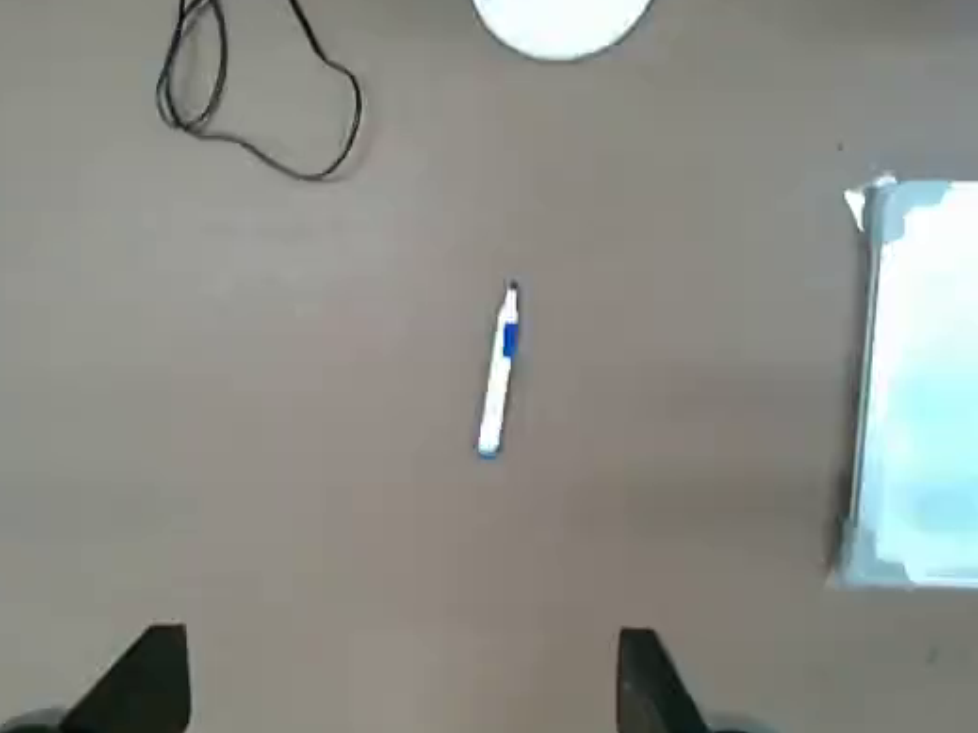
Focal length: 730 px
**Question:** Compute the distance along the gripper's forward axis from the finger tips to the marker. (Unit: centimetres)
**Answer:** Approx. 42 centimeters.

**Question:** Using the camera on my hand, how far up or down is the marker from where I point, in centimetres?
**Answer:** Up: 6 centimeters.

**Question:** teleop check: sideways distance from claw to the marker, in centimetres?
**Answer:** Right: 5 centimeters.

